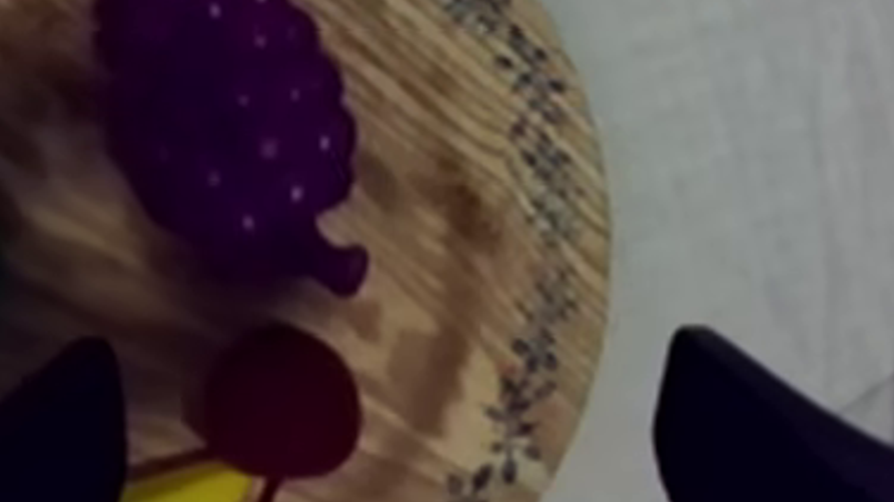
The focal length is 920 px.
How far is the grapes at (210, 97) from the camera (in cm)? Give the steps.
True size ~ 7.0 cm
Endpoints: (106, 107), (340, 85)
Apparent size = sqrt((340 - 106)**2 + (107 - 85)**2) = 235 px
Depth = focal length * true size / apparent size = 920 * 7.0 / 235 = 27.4 cm
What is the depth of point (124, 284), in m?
0.298
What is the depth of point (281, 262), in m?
0.274
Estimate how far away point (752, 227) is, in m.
0.360
